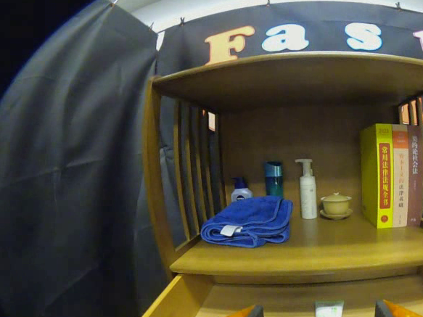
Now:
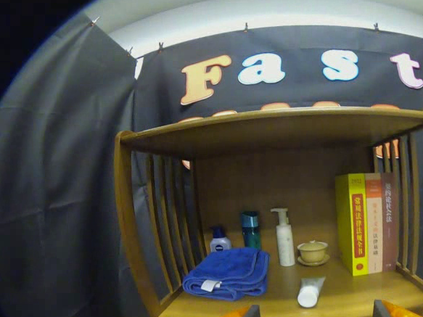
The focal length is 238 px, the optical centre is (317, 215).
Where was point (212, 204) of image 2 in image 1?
[235, 157]
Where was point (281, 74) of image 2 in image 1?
[305, 42]
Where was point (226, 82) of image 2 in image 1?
[249, 49]
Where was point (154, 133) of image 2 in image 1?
[185, 74]
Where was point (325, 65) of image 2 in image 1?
[349, 36]
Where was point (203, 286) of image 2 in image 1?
[223, 231]
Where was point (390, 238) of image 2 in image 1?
[416, 192]
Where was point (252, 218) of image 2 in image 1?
[275, 168]
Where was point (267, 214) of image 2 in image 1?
[291, 166]
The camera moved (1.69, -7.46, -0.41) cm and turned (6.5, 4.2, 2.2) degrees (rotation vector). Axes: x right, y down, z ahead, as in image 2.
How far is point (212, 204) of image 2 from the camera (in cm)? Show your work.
In image 1: (235, 157)
Lens distortion: too large to triangulate
Depth ~ 66.5 cm
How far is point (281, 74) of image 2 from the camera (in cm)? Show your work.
In image 1: (305, 42)
Lens distortion: too large to triangulate
Depth ~ 94.8 cm
